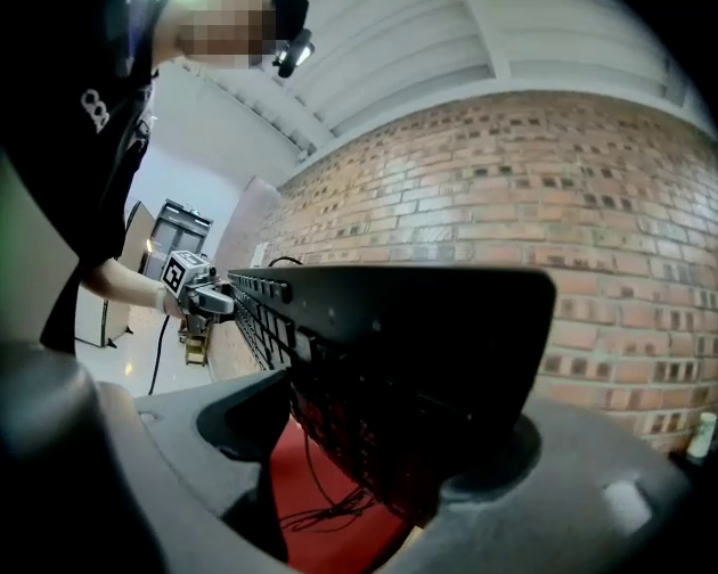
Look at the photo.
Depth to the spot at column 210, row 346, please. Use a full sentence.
Relative to the camera, the spot at column 210, row 346 sits at a depth of 191.2 cm.
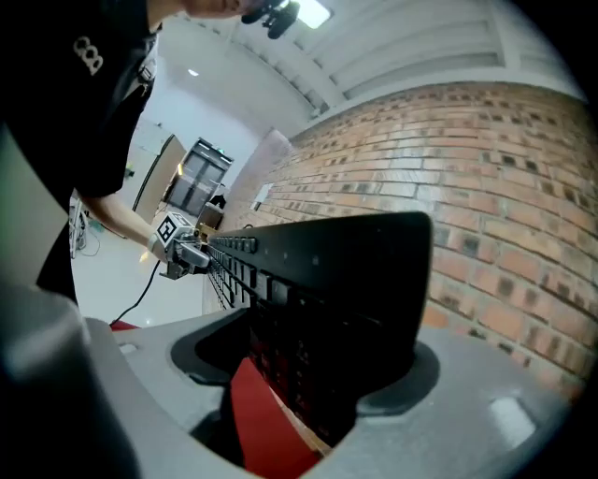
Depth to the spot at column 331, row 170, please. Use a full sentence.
Relative to the camera, the spot at column 331, row 170 sits at a depth of 69.3 cm.
